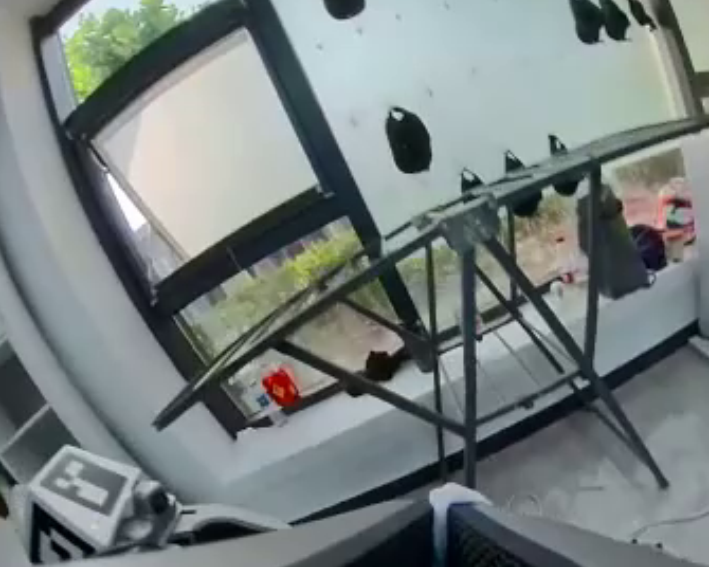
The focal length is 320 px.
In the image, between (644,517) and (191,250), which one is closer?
(644,517)

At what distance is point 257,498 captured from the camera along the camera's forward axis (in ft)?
3.620

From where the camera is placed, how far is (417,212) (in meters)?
1.205

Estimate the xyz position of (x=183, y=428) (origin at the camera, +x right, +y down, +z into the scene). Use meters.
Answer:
(-0.661, 0.498, 1.103)

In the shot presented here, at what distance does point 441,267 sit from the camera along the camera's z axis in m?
1.237

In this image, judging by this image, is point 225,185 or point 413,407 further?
point 225,185

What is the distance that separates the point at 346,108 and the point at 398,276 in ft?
2.082

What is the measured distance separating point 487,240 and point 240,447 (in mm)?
1333

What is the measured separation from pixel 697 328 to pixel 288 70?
73.61 inches

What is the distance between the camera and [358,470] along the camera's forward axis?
1.049 meters

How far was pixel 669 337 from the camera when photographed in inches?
34.13

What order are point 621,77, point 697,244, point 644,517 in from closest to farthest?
point 644,517 < point 697,244 < point 621,77

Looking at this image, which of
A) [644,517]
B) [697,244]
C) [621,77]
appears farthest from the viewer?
[621,77]

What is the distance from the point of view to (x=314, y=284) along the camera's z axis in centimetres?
88.4

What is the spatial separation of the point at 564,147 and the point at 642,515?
1349 mm

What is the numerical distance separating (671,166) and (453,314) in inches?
52.11

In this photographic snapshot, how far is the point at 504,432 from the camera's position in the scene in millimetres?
981

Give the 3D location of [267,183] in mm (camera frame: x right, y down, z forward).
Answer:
(-335, -381, 1262)

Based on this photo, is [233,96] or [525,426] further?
[233,96]

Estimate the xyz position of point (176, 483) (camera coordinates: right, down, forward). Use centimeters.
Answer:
(-75.8, 74.0, 111.1)

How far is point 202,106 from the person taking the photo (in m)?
1.214

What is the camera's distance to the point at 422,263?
4.042 feet

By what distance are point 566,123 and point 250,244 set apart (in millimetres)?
1299
